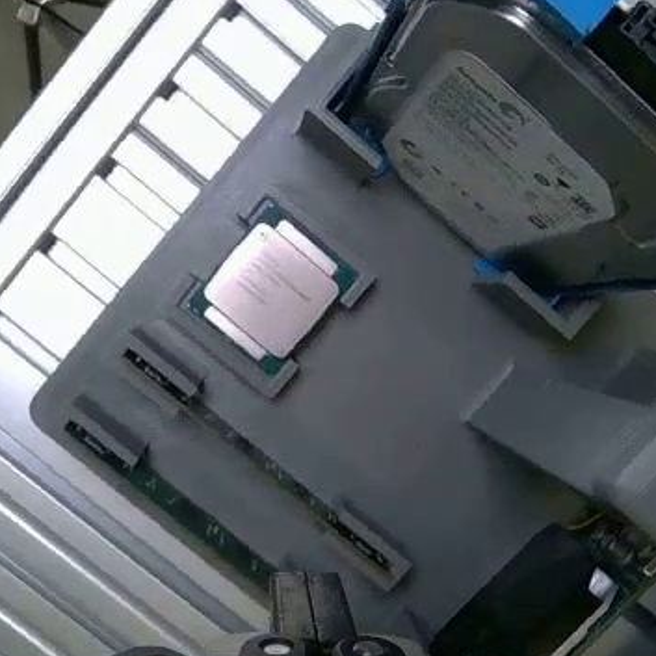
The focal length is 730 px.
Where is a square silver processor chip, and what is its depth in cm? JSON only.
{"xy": [272, 287], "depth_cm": 28.4}
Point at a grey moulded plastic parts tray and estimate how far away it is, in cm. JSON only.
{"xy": [333, 458], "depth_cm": 30.7}
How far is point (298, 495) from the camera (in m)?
0.298
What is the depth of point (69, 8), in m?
0.901
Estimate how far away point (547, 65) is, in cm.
15.4
